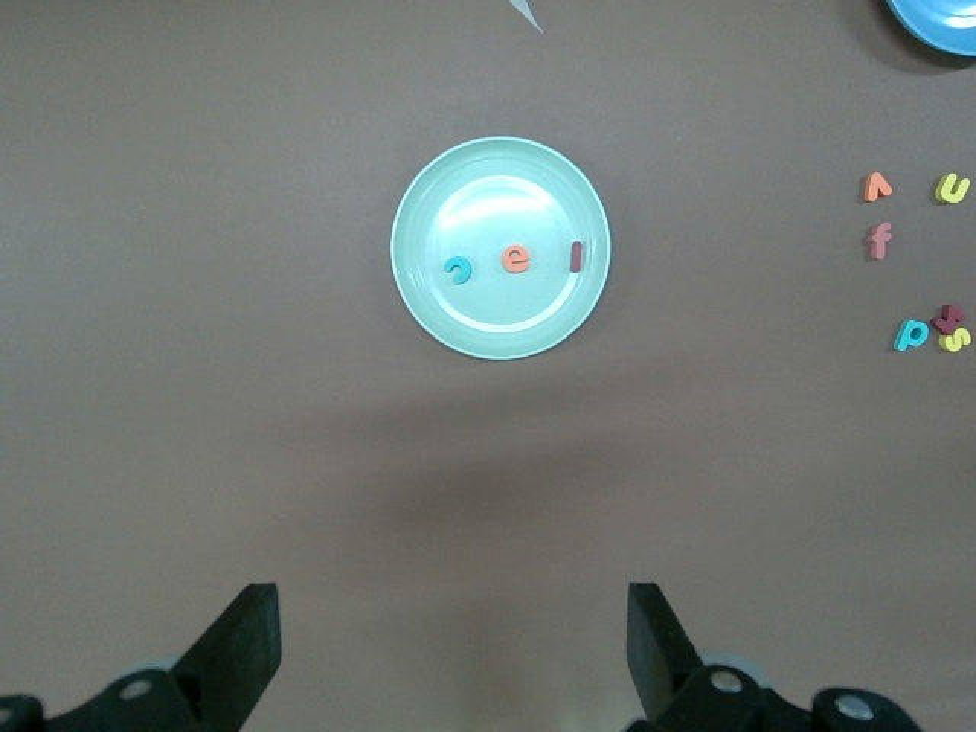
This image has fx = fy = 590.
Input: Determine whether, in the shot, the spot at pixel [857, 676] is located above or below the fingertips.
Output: below
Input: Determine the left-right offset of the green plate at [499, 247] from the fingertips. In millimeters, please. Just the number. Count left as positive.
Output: -16
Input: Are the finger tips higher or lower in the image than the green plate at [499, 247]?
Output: lower
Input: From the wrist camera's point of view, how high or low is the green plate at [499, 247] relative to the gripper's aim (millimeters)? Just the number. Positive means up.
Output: 144
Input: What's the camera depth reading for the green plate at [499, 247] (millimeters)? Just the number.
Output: 548
